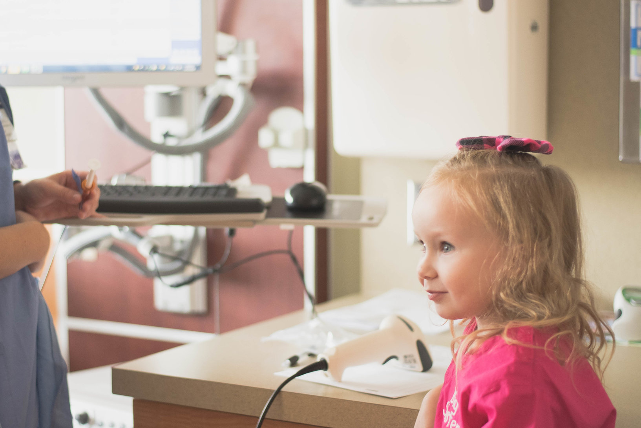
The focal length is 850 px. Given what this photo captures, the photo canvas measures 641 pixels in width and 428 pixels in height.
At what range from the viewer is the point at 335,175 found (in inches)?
69.1

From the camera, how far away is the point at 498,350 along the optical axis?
0.79 m

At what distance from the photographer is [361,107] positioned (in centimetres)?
153

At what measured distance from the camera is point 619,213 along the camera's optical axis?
1536mm

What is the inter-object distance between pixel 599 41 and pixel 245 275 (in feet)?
2.74

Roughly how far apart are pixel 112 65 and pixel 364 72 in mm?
470

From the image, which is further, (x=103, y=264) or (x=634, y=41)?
(x=103, y=264)

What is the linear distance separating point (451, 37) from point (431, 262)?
71 cm

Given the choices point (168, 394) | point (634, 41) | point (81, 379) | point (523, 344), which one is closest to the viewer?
point (523, 344)

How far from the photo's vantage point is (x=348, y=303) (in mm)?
1639

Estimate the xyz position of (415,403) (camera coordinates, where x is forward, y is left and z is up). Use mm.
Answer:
(1025, -113, -226)

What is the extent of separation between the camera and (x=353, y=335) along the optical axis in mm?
1346

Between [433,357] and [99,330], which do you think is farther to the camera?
[99,330]

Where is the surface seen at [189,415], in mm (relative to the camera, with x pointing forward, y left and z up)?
(1142, 179, -273)

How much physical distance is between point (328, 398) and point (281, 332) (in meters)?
0.35

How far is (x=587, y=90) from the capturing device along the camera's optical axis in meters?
1.53

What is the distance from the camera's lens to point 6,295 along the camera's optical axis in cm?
99

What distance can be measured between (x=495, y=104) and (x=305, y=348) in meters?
0.52

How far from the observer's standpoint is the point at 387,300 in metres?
1.60

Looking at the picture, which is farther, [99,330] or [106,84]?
[99,330]

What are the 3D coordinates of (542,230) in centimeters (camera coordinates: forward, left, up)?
(83, -21, -2)

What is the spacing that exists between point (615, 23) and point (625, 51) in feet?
0.27

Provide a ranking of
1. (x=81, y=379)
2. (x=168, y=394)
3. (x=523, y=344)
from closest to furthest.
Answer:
(x=523, y=344) → (x=168, y=394) → (x=81, y=379)
